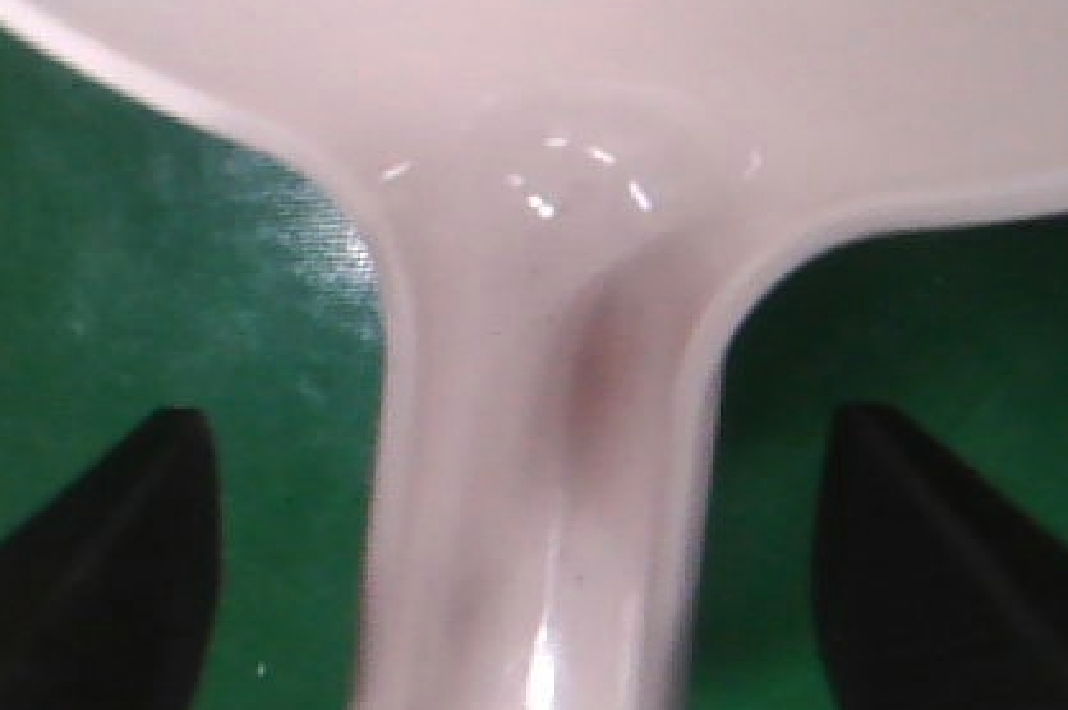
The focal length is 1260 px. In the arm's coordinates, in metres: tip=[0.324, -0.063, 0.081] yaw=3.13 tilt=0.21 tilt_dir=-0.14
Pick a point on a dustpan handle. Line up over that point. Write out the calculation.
Dustpan handle: at (525, 644)
Spot straight below the gripper: (531, 493)
Offset right in the image ~ 0.002 m
Offset up in the image ~ -0.006 m
Image right, in the arm's axes = (cos(yaw), sin(yaw)) = (cos(3.13), sin(3.13)) = (-1.000, 0.012)
Image up, in the arm's axes = (-sin(yaw), cos(yaw)) = (-0.012, -1.000)
Move = offset right * image right + offset up * image up = 0.002 * (-1.000, 0.012) + (-0.006) * (-0.012, -1.000) = (-0.002, 0.006) m
Goal = tip + move = (0.324, -0.063) + (-0.002, 0.006) = (0.322, -0.057) m
Length of the move = sqrt((-0.002)**2 + 0.006**2) = 0.006 m
Lined up before the move (within 0.02 m)? 0.006 < 0.02, so yes
